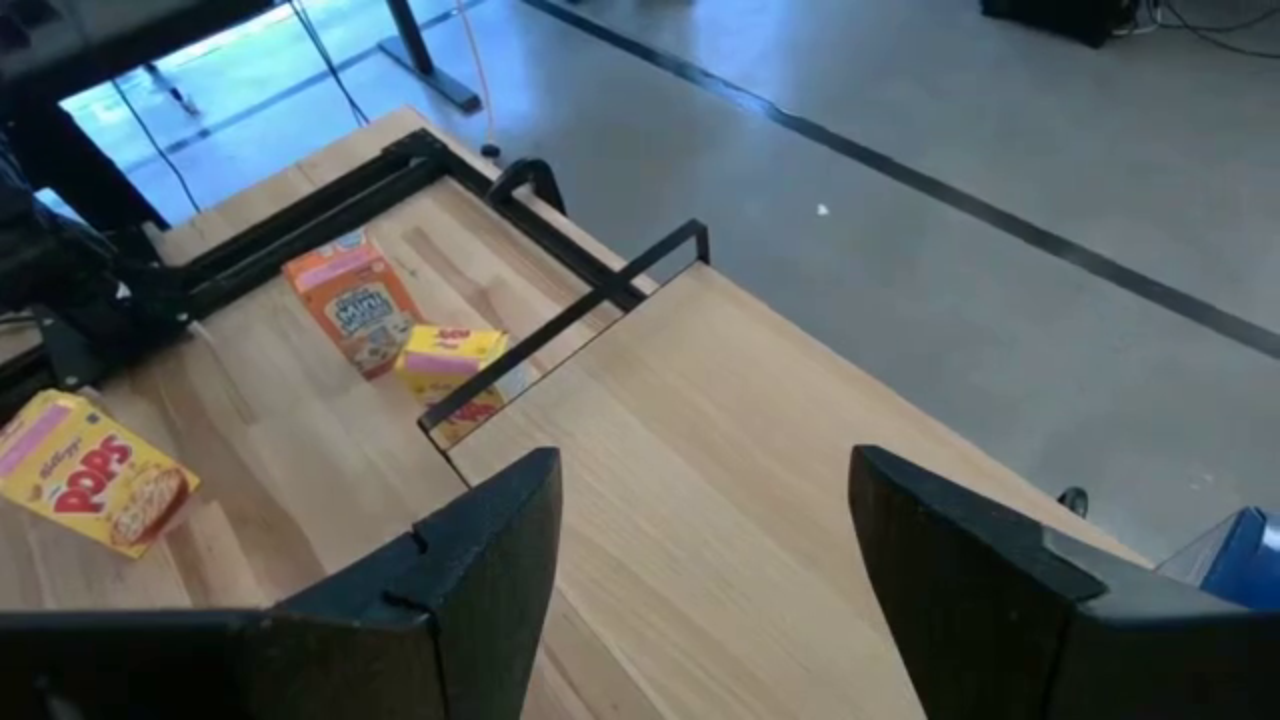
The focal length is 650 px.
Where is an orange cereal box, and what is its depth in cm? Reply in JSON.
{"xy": [345, 281], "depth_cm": 51.0}
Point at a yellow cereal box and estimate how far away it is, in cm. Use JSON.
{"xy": [83, 471], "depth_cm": 45.9}
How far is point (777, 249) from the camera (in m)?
1.86
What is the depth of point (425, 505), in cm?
50.8
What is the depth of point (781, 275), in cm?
179.6
